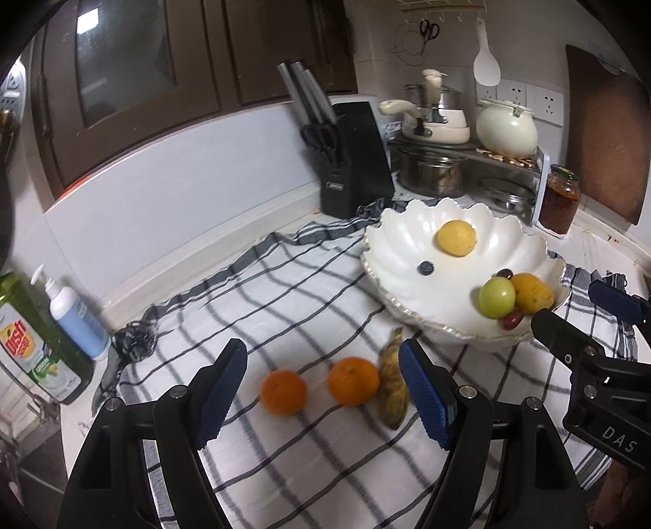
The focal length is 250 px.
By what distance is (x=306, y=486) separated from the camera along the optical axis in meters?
0.16

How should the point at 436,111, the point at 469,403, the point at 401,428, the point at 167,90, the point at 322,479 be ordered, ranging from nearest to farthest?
the point at 469,403 → the point at 322,479 → the point at 401,428 → the point at 167,90 → the point at 436,111

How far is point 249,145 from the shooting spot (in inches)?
15.78

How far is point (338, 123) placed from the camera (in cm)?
36.4

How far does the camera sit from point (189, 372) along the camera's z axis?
0.26 m

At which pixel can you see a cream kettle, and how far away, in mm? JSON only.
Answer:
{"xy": [507, 128], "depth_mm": 350}

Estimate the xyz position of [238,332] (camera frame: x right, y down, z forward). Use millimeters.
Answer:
(-109, 73, 308)

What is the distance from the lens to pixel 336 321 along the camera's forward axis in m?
0.30

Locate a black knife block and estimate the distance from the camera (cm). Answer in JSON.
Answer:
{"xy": [356, 159], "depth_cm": 42.5}

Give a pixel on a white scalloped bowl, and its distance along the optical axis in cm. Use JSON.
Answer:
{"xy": [411, 261], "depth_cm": 35.7}

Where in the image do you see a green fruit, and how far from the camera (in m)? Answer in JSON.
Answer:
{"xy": [497, 296], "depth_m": 0.235}

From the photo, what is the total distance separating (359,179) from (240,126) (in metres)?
0.24

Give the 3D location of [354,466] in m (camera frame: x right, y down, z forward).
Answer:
(0.028, 0.163, 0.169)

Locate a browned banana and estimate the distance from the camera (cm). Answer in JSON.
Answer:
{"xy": [392, 382], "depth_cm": 20.5}

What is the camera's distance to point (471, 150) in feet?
1.44

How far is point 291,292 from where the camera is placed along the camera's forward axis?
0.35 metres

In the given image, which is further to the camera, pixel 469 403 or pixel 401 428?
pixel 401 428

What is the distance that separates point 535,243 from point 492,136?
0.29m

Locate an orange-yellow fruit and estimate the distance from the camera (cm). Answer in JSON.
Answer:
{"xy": [531, 291], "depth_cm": 21.8}

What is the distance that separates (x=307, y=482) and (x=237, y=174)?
1.519 ft

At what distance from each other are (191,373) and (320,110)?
43.8 centimetres

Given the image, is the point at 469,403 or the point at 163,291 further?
the point at 163,291

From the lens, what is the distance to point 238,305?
34.5 cm
